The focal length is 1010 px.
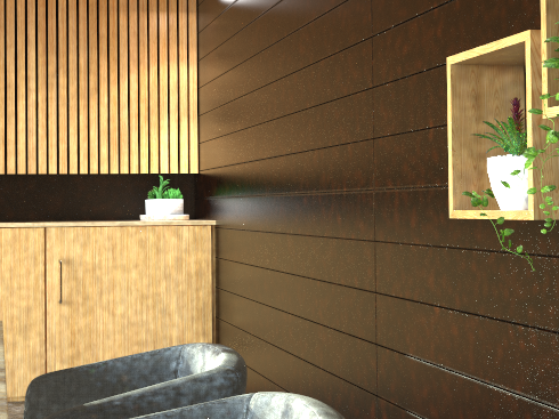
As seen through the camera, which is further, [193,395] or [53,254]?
[53,254]

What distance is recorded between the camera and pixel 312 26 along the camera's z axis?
5.20 m

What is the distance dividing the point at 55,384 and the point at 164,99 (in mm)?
4953

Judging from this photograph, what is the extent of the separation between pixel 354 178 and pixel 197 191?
11.8 feet

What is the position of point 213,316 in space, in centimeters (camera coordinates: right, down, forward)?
(-49, 79, 750)

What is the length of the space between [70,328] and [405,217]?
3778 millimetres

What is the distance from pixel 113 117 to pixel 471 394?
4923 mm

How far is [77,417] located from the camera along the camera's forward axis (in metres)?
2.63

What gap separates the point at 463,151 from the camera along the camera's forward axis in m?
3.13

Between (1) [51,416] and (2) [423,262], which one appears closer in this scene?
(1) [51,416]

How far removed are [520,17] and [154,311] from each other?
15.3 ft

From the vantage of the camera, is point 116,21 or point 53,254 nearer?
point 53,254

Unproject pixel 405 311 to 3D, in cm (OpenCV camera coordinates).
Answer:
(50, 40, 410)

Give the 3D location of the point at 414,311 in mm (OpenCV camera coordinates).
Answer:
(520, 393, 4009)

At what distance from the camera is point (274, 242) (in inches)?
234

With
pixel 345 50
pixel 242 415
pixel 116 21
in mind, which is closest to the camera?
pixel 242 415

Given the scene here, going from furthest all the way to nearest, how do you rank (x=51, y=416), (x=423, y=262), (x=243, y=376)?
(x=423, y=262)
(x=243, y=376)
(x=51, y=416)

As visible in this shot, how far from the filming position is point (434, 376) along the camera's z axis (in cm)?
385

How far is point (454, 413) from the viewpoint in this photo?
12.1ft

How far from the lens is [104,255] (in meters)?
7.25

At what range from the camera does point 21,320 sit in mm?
7087

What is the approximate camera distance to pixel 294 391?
220 inches

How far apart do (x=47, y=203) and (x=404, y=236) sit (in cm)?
449
